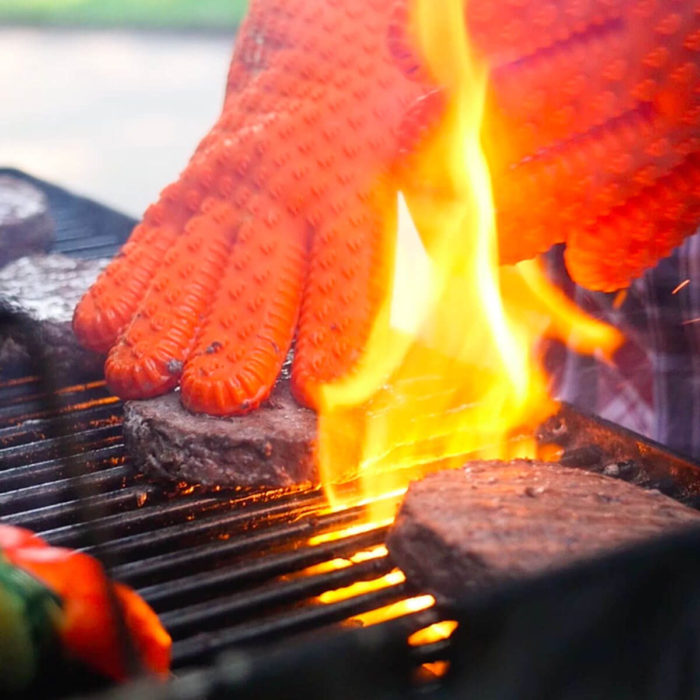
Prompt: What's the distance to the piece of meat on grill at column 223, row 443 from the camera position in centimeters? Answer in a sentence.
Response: The piece of meat on grill at column 223, row 443 appears at a camera distance of 59.5cm.

